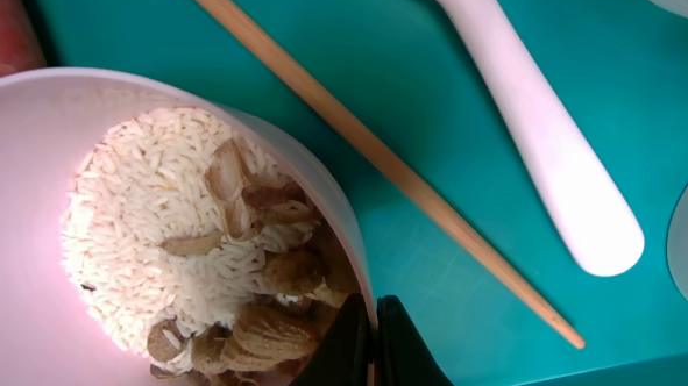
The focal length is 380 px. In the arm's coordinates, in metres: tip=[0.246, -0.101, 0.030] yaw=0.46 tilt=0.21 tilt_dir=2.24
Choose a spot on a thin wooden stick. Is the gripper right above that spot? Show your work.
Thin wooden stick: at (456, 224)
Going straight down, the gripper lands at: (375, 246)
Error right in the picture ≈ 0.027 m
Error up in the picture ≈ 0.010 m
Picture right, in the arm's axes = (cos(yaw), sin(yaw)) = (cos(0.46), sin(0.46)) = (0.896, 0.444)
Picture up, in the arm's axes = (-sin(yaw), cos(yaw)) = (-0.444, 0.896)
Move = error right × picture right + error up × picture up = 0.027 × (0.896, 0.444) + 0.010 × (-0.444, 0.896) = (0.020, 0.021) m
Target = tip + move = (0.246, -0.101) + (0.020, 0.021) = (0.266, -0.080) m
Distance to move = √(0.020² + 0.021²) = 0.029 m
Lined up (within 0.02 m)? 0.029 ≥ 0.02, so no
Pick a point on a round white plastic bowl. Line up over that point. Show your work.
Round white plastic bowl: at (63, 102)
Going straight down, the gripper lands at: (375, 246)
Error right in the picture ≈ -0.075 m
Error up in the picture ≈ 0.051 m
Picture right, in the arm's axes = (cos(yaw), sin(yaw)) = (cos(0.46), sin(0.46)) = (0.896, 0.444)
Picture up, in the arm's axes = (-sin(yaw), cos(yaw)) = (-0.444, 0.896)
Move = error right × picture right + error up × picture up = -0.075 × (0.896, 0.444) + 0.051 × (-0.444, 0.896) = (-0.090, 0.012) m
Target = tip + move = (0.246, -0.101) + (-0.090, 0.012) = (0.156, -0.089) m
Distance to move = √((-0.090)² + 0.012²) = 0.091 m
Lined up before moving (within 0.02 m)? 0.091 ≥ 0.02, so no
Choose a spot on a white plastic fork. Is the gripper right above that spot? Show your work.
White plastic fork: at (590, 213)
Going straight down, the gripper lands at: (375, 246)
Error right in the picture ≈ 0.068 m
Error up in the picture ≈ 0.016 m
Picture right, in the arm's axes = (cos(yaw), sin(yaw)) = (cos(0.46), sin(0.46)) = (0.896, 0.444)
Picture up, in the arm's axes = (-sin(yaw), cos(yaw)) = (-0.444, 0.896)
Move = error right × picture right + error up × picture up = 0.068 × (0.896, 0.444) + 0.016 × (-0.444, 0.896) = (0.054, 0.045) m
Target = tip + move = (0.246, -0.101) + (0.054, 0.045) = (0.300, -0.056) m
Distance to move = √(0.054² + 0.045²) = 0.070 m
Lined up (within 0.02 m)? 0.070 ≥ 0.02, so no
